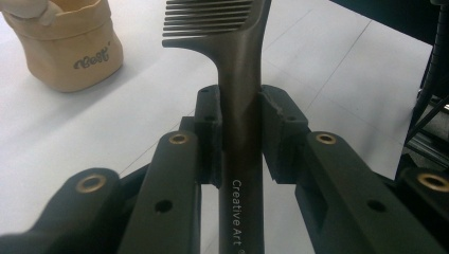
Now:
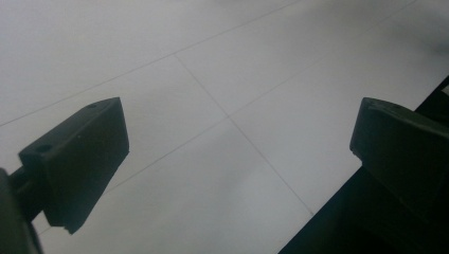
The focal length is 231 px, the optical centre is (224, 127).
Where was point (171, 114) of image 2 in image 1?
out of view
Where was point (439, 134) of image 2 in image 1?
on the gripper
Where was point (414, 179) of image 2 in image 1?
on the gripper
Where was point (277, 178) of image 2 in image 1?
out of view
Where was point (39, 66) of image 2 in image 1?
out of view
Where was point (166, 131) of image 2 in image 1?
out of view
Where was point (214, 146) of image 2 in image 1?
out of view
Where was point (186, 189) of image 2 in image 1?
out of view
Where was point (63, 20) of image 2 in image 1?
out of view
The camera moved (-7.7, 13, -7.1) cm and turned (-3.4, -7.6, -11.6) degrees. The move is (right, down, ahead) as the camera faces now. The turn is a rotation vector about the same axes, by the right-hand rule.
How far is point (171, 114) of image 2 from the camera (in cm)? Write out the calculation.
In image 1: out of view, so can't triangulate
Estimated depth ≈ 20.4 cm
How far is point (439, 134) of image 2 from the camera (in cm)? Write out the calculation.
In image 1: it moves with the camera, so can't triangulate
Estimated depth ≈ 6.0 cm
